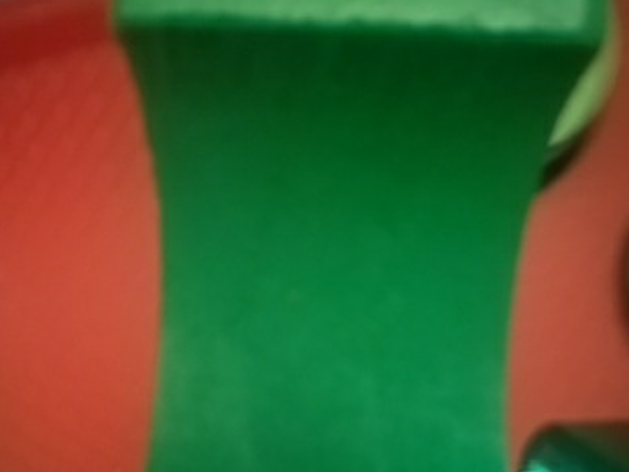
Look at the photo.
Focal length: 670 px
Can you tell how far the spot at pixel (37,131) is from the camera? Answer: roughly 22.6 cm
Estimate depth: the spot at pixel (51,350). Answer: roughly 21.5 cm
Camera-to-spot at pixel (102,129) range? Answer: roughly 22.6 cm
